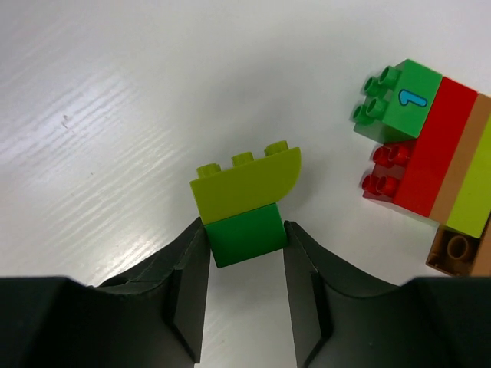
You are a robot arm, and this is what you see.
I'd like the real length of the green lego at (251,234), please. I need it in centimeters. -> about 3.0 centimetres
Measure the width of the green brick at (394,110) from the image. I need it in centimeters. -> about 3.5 centimetres
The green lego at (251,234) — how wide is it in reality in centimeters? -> about 1.8 centimetres
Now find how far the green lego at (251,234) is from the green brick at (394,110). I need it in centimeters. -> about 8.6 centimetres
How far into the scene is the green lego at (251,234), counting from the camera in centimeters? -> about 12.4 centimetres
